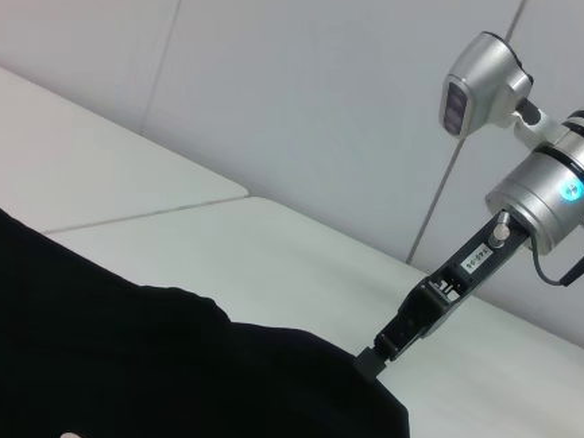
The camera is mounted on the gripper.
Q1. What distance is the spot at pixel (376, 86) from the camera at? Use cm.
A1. 89.7

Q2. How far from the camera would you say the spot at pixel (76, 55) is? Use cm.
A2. 102.4

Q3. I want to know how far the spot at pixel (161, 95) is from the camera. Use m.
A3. 0.994

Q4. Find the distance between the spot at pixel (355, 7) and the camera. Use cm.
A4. 89.3

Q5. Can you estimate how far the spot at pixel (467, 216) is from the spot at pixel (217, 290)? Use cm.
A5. 35.3

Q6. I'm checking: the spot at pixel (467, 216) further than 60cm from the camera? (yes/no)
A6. Yes

